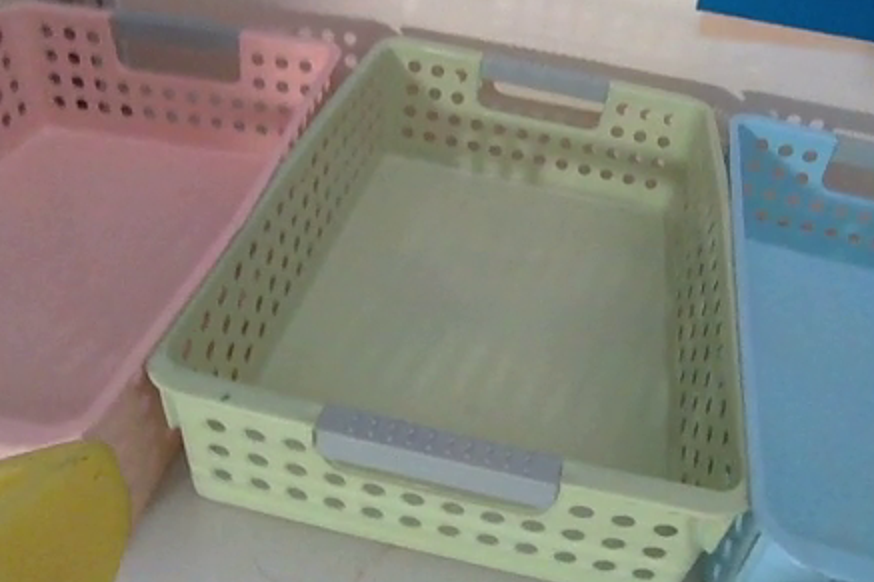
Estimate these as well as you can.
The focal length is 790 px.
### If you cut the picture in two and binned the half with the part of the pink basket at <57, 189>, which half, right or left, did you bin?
left

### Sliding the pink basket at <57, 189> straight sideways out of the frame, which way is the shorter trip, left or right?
left

